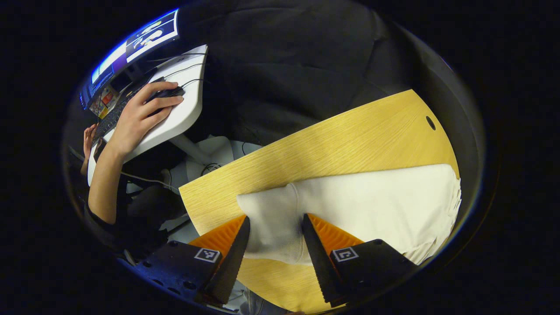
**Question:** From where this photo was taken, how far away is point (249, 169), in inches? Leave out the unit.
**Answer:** 6

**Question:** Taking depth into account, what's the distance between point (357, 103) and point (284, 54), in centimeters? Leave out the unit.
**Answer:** 49

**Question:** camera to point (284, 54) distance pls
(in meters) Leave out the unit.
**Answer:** 0.44

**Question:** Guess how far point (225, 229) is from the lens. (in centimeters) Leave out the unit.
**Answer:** 11

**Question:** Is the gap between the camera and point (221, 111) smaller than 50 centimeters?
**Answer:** No.

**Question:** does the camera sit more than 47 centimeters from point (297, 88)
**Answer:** Yes.

